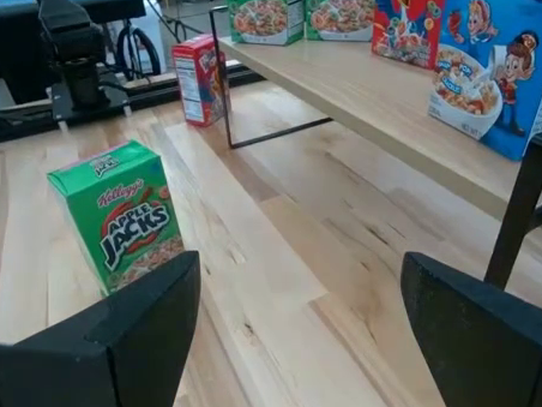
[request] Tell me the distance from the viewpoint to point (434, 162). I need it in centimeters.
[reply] 20.7
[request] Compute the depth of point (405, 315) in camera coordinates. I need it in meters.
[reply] 0.303
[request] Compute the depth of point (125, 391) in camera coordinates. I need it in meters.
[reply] 0.063
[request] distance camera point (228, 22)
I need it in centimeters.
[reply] 45.4
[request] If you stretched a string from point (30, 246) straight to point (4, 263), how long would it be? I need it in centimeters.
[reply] 2.8
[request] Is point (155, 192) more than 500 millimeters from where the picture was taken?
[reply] nope
